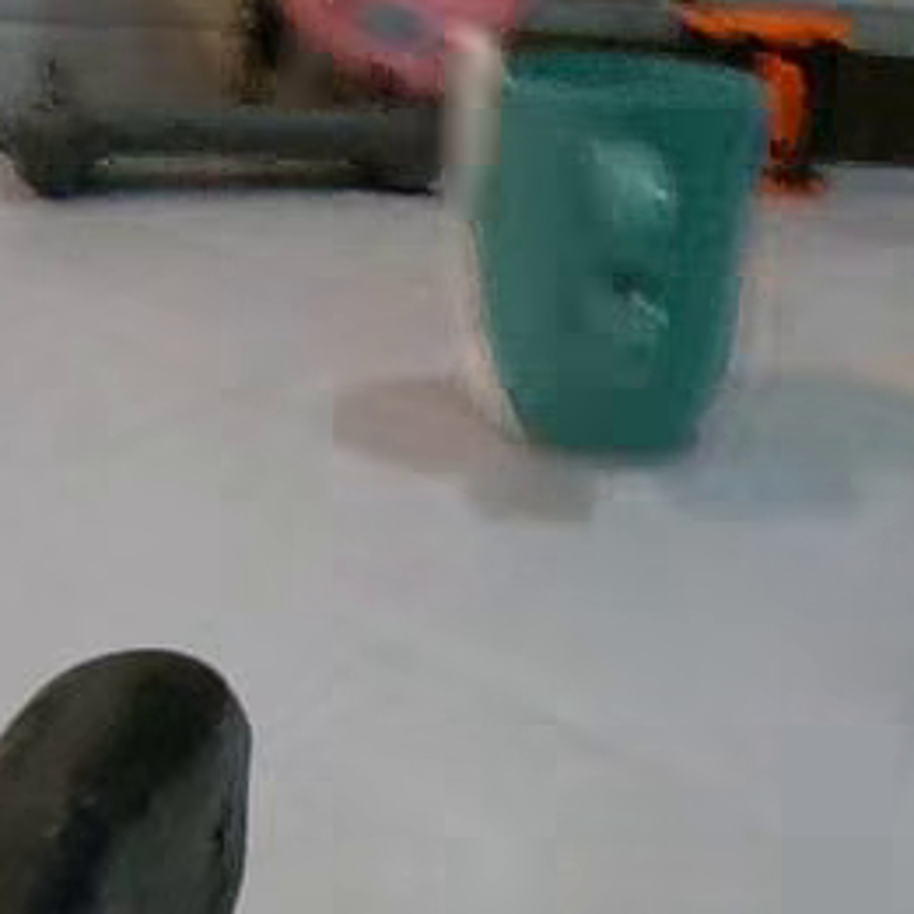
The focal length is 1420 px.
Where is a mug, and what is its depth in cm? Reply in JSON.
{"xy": [600, 162], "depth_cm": 32.5}
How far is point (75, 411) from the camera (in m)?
0.396
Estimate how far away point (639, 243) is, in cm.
32.6
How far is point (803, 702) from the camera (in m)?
0.283
